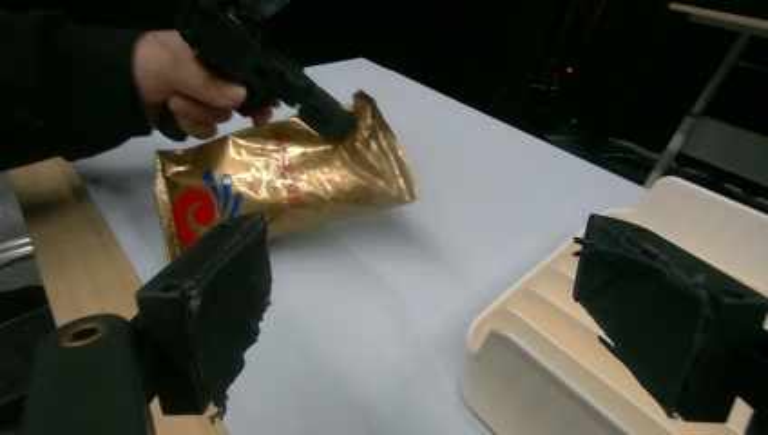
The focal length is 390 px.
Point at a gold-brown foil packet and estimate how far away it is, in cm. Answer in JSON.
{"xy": [267, 169], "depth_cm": 29.5}
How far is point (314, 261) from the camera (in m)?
0.32
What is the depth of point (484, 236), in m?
0.37
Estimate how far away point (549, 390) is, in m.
0.17
